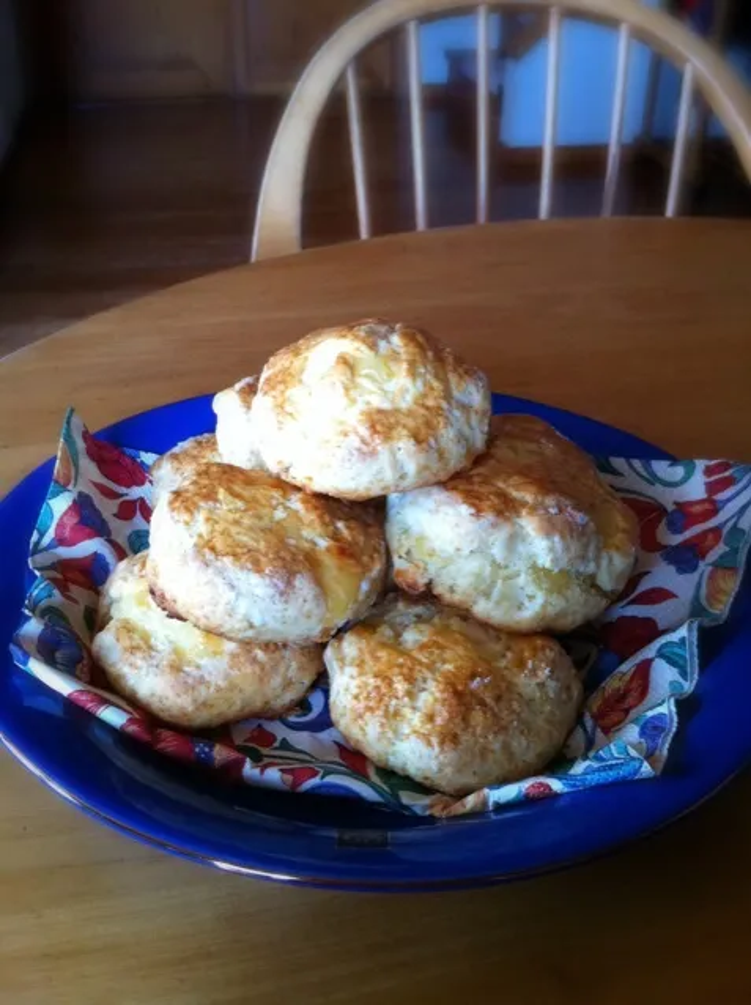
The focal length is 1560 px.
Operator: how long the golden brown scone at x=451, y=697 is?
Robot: 7.3 centimetres.
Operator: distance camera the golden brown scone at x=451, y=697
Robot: 44.7 centimetres.
